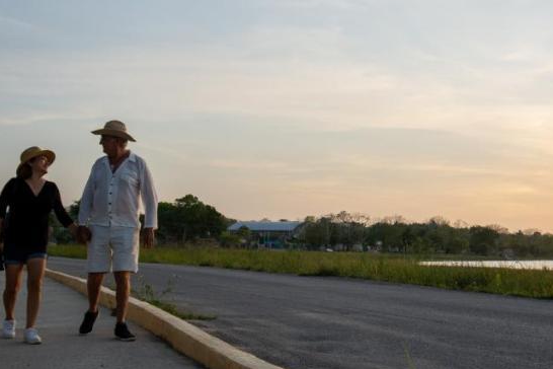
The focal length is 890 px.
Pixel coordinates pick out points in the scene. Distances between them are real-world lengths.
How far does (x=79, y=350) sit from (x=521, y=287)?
543 inches

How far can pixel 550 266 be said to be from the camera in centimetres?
2524

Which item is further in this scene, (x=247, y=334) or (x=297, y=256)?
(x=297, y=256)

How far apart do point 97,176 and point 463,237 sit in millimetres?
67394

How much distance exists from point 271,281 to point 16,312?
12.0 metres

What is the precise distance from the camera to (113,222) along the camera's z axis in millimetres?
8669

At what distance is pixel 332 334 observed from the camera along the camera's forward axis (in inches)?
404

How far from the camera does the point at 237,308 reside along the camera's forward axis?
1372 centimetres

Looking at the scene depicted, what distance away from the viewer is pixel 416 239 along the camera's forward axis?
39974 mm

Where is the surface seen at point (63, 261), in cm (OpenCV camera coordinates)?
(-1030, 376, 4537)

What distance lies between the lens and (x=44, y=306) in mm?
12759

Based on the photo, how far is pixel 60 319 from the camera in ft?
35.2

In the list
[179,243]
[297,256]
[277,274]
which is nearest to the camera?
[277,274]

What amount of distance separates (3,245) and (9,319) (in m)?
0.75

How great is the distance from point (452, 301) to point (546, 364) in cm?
830

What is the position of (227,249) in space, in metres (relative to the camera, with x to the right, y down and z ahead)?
(-2.92, 4.03, 55.66)

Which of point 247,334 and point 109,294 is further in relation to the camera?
point 109,294

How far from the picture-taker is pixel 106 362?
7310mm

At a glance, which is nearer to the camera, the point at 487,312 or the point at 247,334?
the point at 247,334

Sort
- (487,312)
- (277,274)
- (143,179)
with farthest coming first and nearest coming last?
(277,274)
(487,312)
(143,179)

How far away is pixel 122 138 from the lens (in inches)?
349

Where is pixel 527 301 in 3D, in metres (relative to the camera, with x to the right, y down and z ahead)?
(4.74, 2.22, 16.48)

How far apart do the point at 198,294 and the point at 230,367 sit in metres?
10.8
